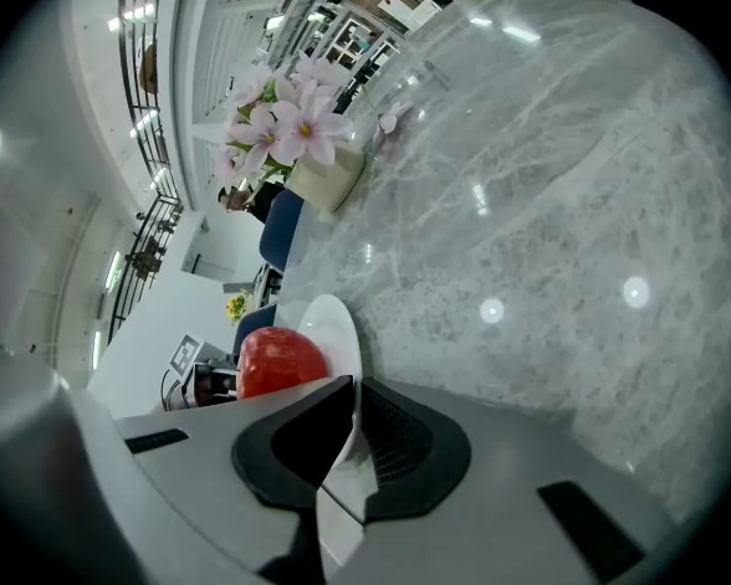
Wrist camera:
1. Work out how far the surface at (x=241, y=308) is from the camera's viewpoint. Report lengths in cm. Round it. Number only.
100
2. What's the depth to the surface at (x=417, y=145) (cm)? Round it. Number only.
13
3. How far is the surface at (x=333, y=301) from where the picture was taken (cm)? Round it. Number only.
16
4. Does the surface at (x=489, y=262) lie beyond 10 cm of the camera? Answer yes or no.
No.
